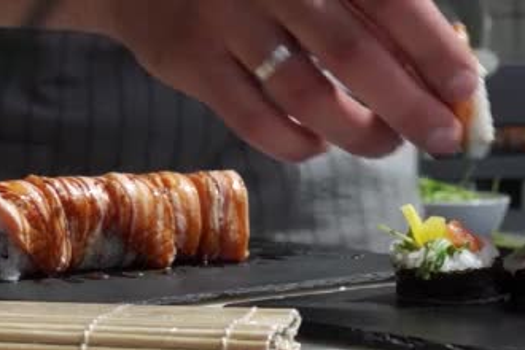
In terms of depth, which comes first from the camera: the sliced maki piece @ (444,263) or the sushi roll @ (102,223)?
The sliced maki piece.
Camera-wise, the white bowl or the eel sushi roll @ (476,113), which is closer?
The eel sushi roll.
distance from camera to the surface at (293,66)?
Roughly 84.2 centimeters.
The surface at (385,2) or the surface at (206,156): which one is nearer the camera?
The surface at (385,2).
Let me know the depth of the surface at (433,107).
Roughly 83.8 centimeters.
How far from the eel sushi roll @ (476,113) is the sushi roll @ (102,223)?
Roughly 28.3 centimeters.
